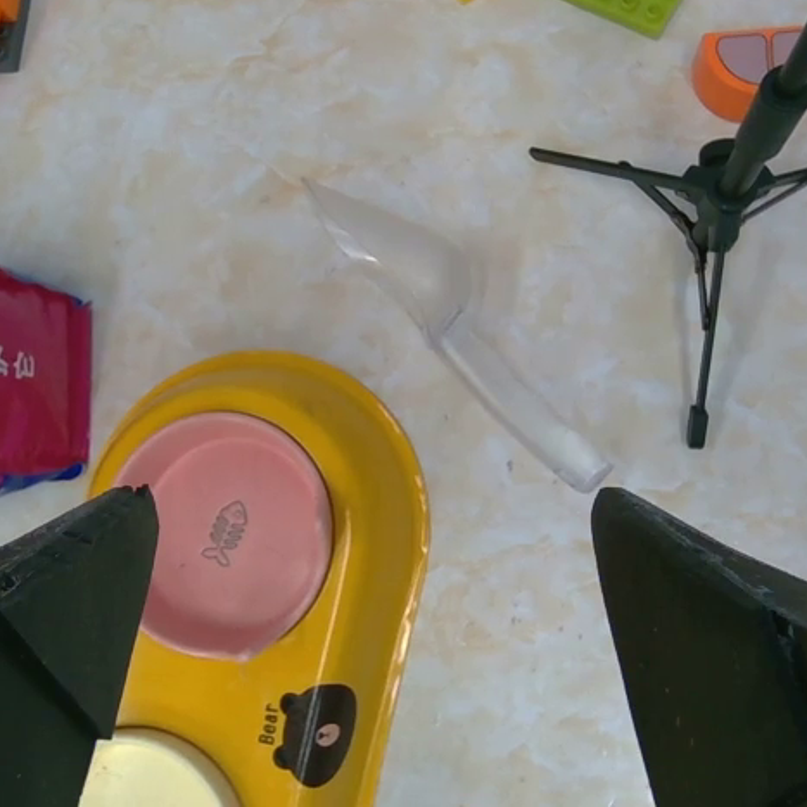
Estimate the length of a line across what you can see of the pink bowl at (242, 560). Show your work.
Real size ≈ 12.9 cm
Edges: (207, 413), (253, 656)
Size in pixels = √((253 - 207)² + (656 - 413)²) = 247 px
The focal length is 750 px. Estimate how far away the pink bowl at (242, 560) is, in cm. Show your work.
Depth = focal length · real size / size in pixels = 750 · 12.9 / 247 = 39.2 cm
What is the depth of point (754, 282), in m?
0.407
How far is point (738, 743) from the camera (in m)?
0.088
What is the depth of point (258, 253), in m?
0.465
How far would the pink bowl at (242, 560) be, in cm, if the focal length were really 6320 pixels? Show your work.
Depth = focal length · real size / size in pixels = 6320 · 12.9 / 247 = 330.1 cm
